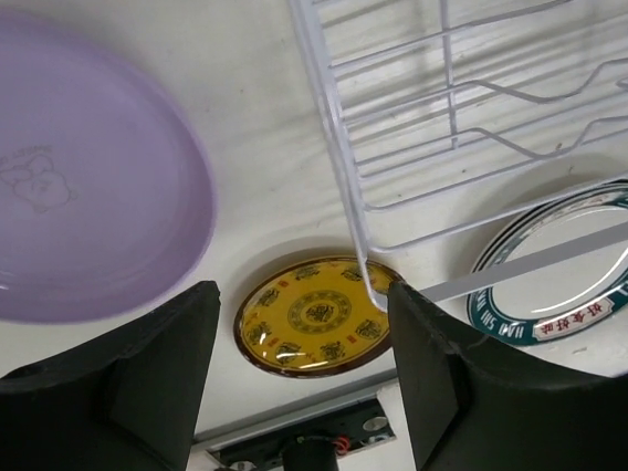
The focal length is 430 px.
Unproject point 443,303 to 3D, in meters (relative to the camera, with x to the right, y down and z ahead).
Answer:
(0.119, 0.062, 0.394)

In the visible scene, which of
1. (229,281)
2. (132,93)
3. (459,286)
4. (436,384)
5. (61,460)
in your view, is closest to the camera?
(61,460)

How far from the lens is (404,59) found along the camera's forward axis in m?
0.25

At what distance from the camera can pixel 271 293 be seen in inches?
13.51

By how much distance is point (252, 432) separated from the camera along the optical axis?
1.587ft

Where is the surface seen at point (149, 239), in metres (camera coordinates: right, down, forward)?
(-0.112, 0.003, 0.295)

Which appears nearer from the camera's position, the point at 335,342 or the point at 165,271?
the point at 165,271

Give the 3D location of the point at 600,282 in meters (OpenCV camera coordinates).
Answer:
(0.264, 0.043, 0.392)

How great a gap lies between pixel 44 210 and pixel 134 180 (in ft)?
0.20

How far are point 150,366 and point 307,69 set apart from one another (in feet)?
0.63

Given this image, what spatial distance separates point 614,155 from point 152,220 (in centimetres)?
33.7

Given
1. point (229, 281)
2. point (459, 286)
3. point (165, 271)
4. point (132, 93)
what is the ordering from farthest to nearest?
point (229, 281) > point (165, 271) > point (132, 93) > point (459, 286)

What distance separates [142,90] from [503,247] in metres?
0.27

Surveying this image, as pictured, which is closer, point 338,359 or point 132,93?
point 132,93

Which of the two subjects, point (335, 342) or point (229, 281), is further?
point (335, 342)

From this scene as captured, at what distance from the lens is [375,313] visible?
0.38 m

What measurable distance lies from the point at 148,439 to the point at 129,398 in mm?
15

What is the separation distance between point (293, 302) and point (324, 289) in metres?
0.03

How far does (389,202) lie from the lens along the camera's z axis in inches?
12.28

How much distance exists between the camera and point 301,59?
0.779ft

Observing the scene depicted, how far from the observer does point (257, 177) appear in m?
0.28

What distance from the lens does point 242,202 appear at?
29.0cm

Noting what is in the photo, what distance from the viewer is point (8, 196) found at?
0.26 metres
